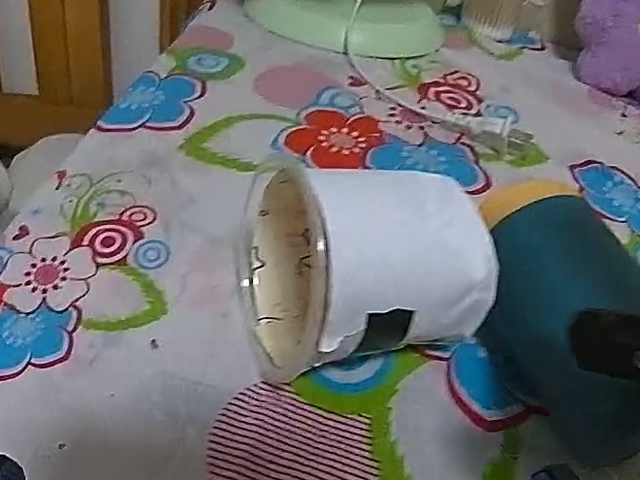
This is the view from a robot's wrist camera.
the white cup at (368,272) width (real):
0.061 meters
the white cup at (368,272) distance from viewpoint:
0.178 meters
